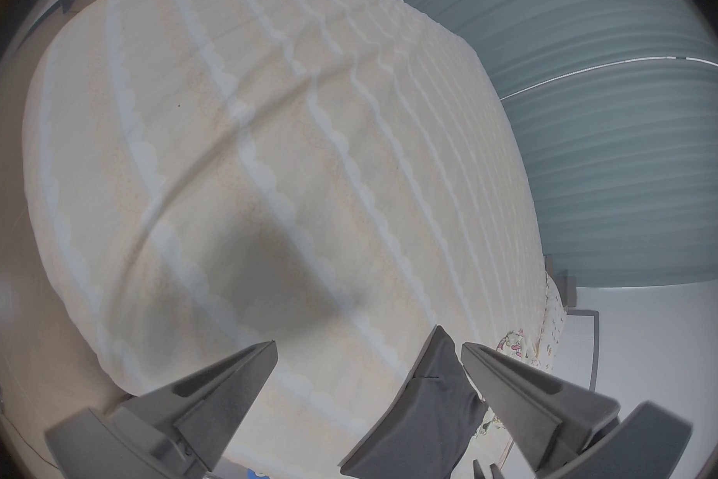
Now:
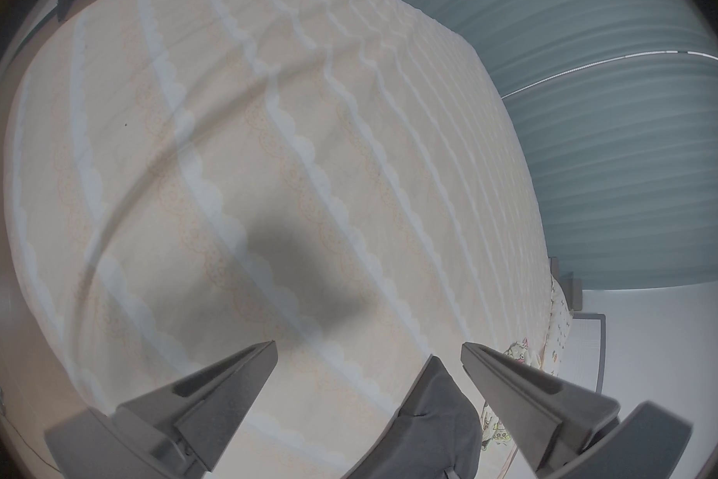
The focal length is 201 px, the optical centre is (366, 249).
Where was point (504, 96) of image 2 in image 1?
[504, 97]
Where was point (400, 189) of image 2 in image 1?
[414, 181]
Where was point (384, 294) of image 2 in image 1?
[402, 270]
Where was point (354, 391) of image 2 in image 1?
[376, 356]
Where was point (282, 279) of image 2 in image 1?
[322, 250]
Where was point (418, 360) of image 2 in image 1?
[427, 330]
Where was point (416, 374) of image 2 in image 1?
[426, 346]
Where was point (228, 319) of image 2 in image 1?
[277, 284]
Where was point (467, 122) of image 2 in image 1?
[469, 124]
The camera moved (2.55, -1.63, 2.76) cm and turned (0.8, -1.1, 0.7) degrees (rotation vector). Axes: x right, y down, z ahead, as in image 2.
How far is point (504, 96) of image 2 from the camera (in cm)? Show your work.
Same point in image 1: (504, 97)
Lens distortion: too large to triangulate
Estimated depth ≈ 90.7 cm
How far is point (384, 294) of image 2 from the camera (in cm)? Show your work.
Same point in image 1: (402, 270)
Lens distortion: small
Without the rotation = (402, 270) rotated by (-0.8, 1.1, -0.7) degrees = (406, 272)
Parallax in x = 406 − 384 = 22 px
Pixels from centre = 406 − 366 = 40 px
Depth = (focal length × move right − pixels from centre × move ahead) ÷ parallax = (201 × 2.55 − 40 × 2.76) ÷ 22 = (512.55 − 110.4) ÷ 22 = 402.15 ÷ 22 = 18.3 cm
